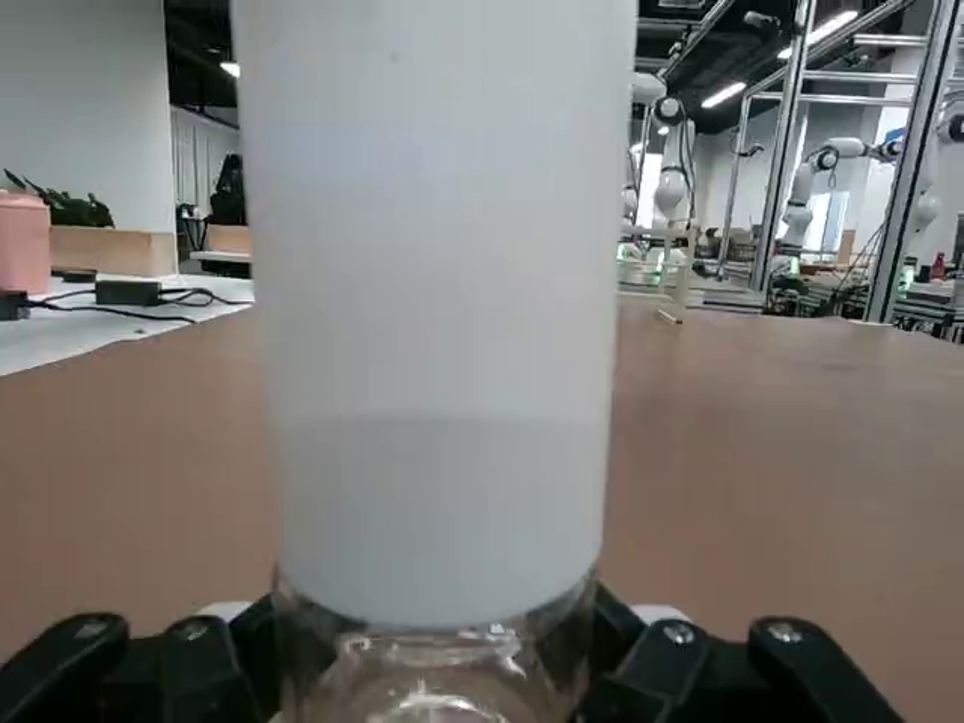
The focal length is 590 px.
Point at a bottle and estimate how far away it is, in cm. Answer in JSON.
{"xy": [437, 142], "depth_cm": 7.4}
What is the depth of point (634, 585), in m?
0.242
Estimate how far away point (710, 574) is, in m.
0.254
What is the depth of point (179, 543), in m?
0.250
